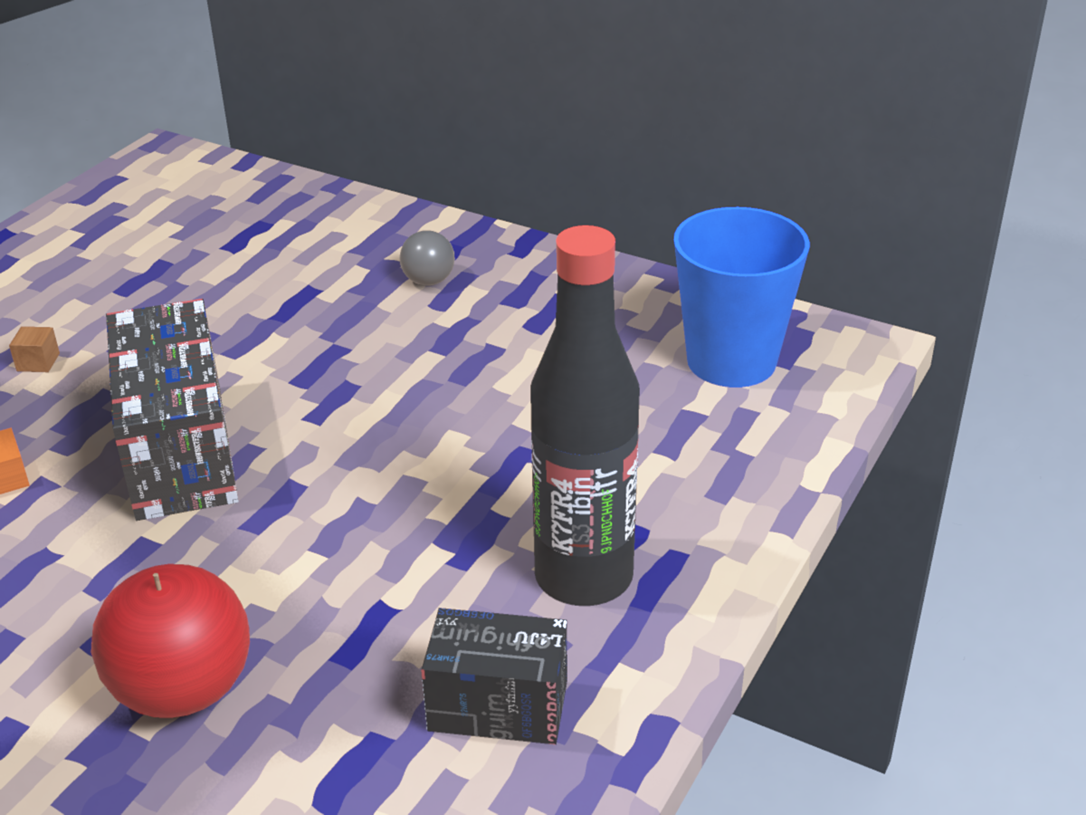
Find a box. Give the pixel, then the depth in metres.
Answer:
(168, 410), 0.877 metres

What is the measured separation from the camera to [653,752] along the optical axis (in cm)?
76.0

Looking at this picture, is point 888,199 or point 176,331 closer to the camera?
point 176,331

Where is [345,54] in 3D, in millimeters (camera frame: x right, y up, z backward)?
(-184, 327, -1333)

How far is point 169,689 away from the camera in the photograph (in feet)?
2.43

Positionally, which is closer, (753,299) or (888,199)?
(753,299)

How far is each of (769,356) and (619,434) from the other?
26.2 centimetres

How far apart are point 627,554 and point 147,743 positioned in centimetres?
28.6

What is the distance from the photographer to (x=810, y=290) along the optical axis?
122.4cm

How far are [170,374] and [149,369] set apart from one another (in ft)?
0.05

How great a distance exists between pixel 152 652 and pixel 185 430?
183 millimetres

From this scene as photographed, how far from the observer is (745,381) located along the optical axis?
39.82 inches

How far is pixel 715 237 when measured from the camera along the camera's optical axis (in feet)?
3.35

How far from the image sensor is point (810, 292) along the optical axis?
1225 millimetres

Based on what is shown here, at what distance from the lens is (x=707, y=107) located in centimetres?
117.5

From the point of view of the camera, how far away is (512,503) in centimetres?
92.0

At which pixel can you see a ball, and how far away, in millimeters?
(427, 257), 1098 millimeters

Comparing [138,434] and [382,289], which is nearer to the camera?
[138,434]

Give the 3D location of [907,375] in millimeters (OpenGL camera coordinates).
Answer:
(260, 23, -1024)
